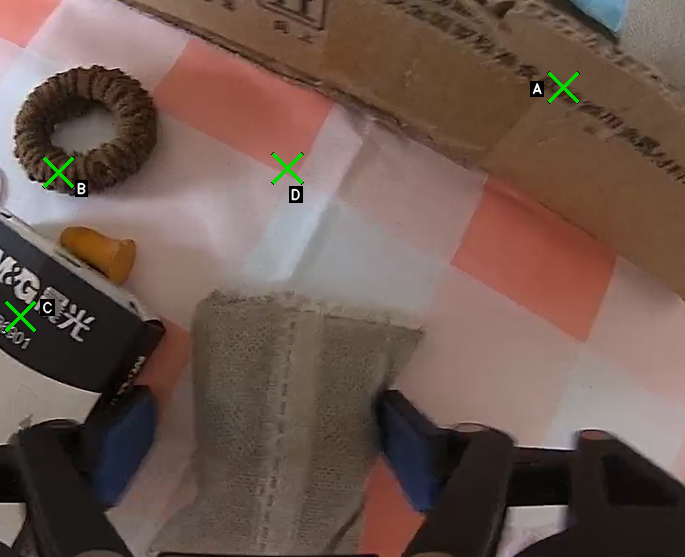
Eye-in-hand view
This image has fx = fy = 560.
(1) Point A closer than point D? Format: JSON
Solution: {"result": true}
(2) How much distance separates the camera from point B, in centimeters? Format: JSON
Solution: {"result_cm": 15.4}
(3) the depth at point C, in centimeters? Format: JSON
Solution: {"result_cm": 13.7}
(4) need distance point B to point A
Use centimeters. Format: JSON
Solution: {"result_cm": 14.1}
